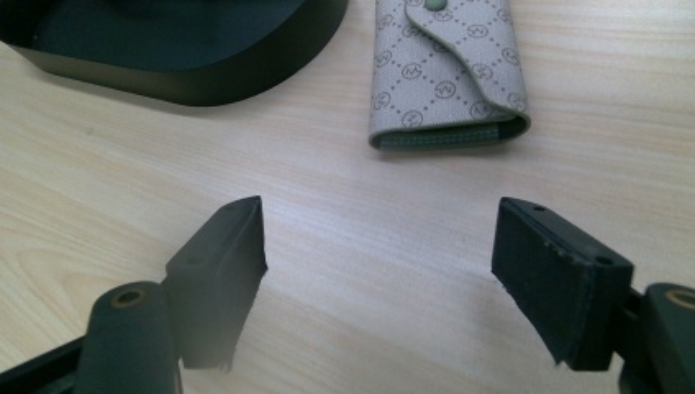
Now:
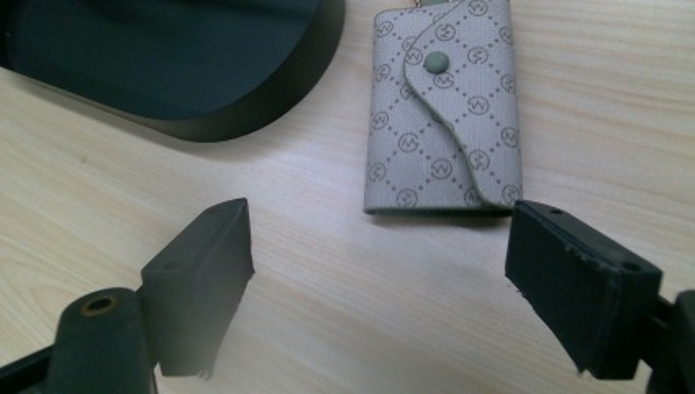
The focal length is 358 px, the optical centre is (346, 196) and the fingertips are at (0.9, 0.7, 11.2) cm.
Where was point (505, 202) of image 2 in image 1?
[512, 106]
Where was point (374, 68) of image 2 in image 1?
[377, 21]
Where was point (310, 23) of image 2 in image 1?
out of view
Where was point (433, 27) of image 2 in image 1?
out of view
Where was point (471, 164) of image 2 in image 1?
[474, 75]
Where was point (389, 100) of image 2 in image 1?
[392, 41]
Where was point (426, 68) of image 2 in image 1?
[427, 7]
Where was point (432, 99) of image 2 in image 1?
[434, 28]
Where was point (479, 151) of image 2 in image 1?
[481, 65]
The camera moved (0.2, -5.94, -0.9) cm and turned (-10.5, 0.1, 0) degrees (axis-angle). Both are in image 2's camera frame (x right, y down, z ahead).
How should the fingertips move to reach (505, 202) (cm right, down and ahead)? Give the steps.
Same point in image 1: (512, 106)
Lens distortion: small
Corrected for the turn = (512, 106) rotated by (10.5, -0.1, 0) degrees = (522, 32)
Shift in y = 32 − 202 = -170 px
Pixels from centre = 32 − 196 = -164 px
Depth = (focal length × move down − pixels from centre × move ahead) ÷ shift = (358 × (-5.94) − (-164) × (-0.9)) ÷ (-170) = (-2126.52 − 147.6) ÷ (-170) = -2274.12 ÷ (-170) = 13.4 cm
Right of the camera = (x − centre x) × depth ÷ focal length = (505 − 346) × 13.4 ÷ 358 = 6.0 cm
Down from the camera = (y − centre y) × depth ÷ focal length = (202 − 196) × 13.4 ÷ 358 = 0.2 cm
Offset = (right, down, depth) − fingertips = (6.0, 0.2, 13.4) − (0.9, 0.7, 11.2) = (5.1, -0.5, 2.2) cm
Between the fingers? no
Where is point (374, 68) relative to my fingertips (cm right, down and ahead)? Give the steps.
Same point in image 1: (377, 21)
Lens distortion: small
Corrected for the turn = (377, 21) rotated by (10.5, -0.1, 0) degrees = (380, -69)
Shift in y = -69 − 68 = -137 px
Pixels from centre = -69 − 196 = -265 px
Depth = (focal length × move down − pixels from centre × move ahead) ÷ shift = (358 × (-5.94) − (-265) × (-0.9)) ÷ (-137) = (-2126.52 − 238.5) ÷ (-137) = -2365.02 ÷ (-137) = 17.3 cm
Right of the camera = (x − centre x) × depth ÷ focal length = (374 − 346) × 17.3 ÷ 358 = 1.4 cm
Down from the camera = (y − centre y) × depth ÷ focal length = (68 − 196) × 17.3 ÷ 358 = -6.2 cm
Offset = (right, down, depth) − fingertips = (1.4, -6.2, 17.3) − (0.9, 0.7, 11.2) = (0.5, -6.9, 6.1) cm
Between the fingers? no
